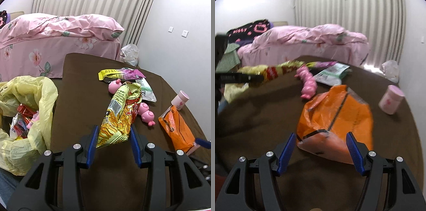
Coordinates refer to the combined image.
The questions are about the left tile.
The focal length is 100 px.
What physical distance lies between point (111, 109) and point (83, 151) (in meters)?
0.06

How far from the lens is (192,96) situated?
0.63m

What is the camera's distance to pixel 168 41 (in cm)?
89.8

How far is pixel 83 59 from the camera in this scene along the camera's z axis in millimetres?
358

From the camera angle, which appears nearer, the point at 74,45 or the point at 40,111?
the point at 40,111

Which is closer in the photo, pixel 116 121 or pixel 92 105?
pixel 116 121

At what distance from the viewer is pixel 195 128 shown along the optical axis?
26.6 cm

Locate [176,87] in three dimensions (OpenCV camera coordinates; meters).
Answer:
(0.744, -0.189, 0.851)

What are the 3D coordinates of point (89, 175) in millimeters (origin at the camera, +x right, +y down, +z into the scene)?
(-24, 94, 110)

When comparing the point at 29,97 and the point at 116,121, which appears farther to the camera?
the point at 29,97

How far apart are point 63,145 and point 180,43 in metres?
1.29

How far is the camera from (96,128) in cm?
10.4

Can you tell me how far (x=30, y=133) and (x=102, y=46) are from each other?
1.562ft

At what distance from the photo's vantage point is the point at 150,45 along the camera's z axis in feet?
4.44

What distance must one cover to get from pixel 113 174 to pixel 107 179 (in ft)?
0.04

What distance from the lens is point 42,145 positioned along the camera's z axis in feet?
0.45

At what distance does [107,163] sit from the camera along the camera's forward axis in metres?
0.13
